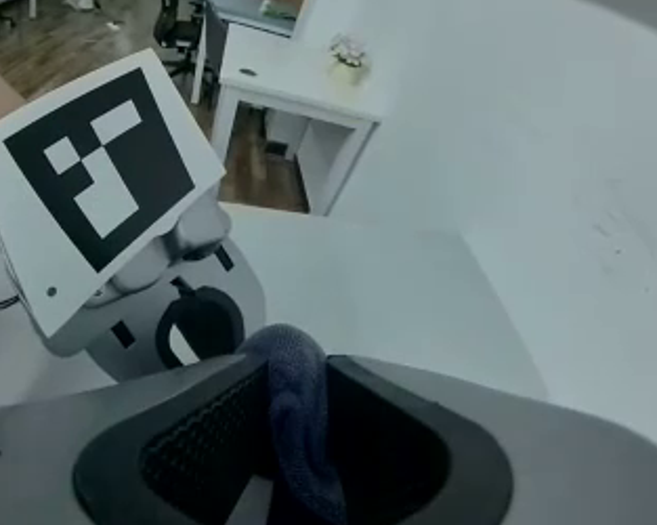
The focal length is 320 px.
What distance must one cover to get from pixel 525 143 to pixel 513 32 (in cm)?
27.4

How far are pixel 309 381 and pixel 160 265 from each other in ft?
0.24

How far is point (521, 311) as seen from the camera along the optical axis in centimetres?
58.9

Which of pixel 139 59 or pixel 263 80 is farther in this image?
pixel 263 80

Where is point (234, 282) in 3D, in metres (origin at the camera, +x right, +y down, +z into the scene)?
(-0.052, 0.012, 0.172)

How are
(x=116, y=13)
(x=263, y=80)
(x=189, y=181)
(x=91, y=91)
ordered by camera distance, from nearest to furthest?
(x=91, y=91) → (x=189, y=181) → (x=263, y=80) → (x=116, y=13)

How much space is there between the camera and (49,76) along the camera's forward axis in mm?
1568

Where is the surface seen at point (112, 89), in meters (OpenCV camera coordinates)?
(-0.066, -0.051, 0.074)

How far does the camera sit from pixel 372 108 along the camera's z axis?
3.497ft

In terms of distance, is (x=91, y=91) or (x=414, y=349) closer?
(x=91, y=91)

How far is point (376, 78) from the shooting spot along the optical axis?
1.10 meters

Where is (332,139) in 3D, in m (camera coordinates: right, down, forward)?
(0.026, -0.571, 1.408)

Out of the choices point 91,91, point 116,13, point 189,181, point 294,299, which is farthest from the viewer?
point 116,13

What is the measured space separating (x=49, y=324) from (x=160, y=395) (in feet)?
0.14

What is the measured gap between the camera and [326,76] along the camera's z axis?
1112 millimetres

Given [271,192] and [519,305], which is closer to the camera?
[519,305]

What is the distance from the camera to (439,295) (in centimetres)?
58.9

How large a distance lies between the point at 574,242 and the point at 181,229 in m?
0.62

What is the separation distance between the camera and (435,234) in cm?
70.1

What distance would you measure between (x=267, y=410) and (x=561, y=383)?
60.4cm

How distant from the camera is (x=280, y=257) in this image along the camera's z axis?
1.662ft

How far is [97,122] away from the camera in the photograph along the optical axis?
73 millimetres
